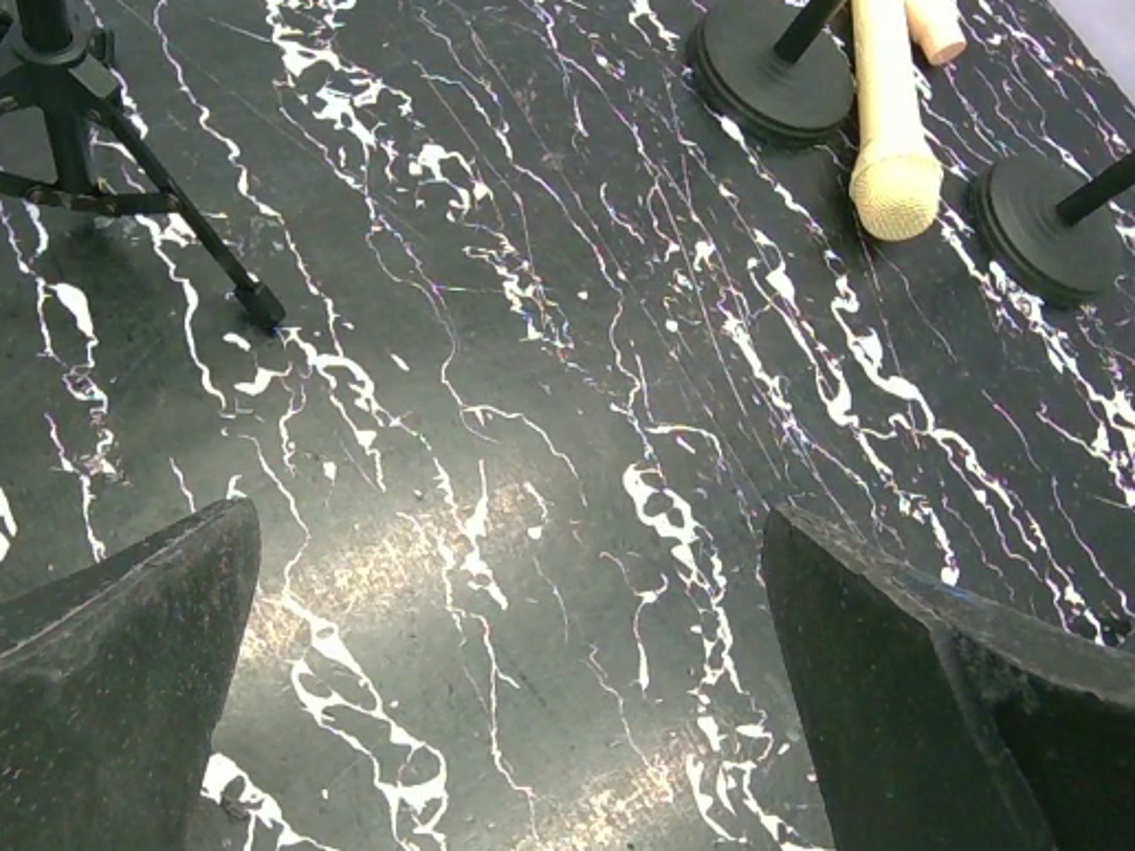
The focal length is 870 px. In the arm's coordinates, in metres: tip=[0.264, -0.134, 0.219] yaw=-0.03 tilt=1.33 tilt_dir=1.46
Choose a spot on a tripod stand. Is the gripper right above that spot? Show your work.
Tripod stand: pixel (45, 64)
Spot straight below the gripper: (343, 688)
Gap right in the image: about -0.127 m
Gap up in the image: about 0.172 m
Image right, in the arm's axes = (cos(yaw), sin(yaw)) = (cos(-0.03), sin(-0.03)) = (1.000, -0.030)
Image up, in the arm's axes = (-sin(yaw), cos(yaw)) = (0.030, 1.000)
Move = gap right * image right + gap up * image up = -0.127 * (1.000, -0.030) + 0.172 * (0.030, 1.000) = (-0.122, 0.176) m
Goal = tip + move = (0.264, -0.134) + (-0.122, 0.176) = (0.142, 0.042) m
Length of the move = sqrt((-0.122)^2 + 0.176^2) = 0.214 m
Lined up (within 0.02 m)? 0.214 >= 0.02, so no
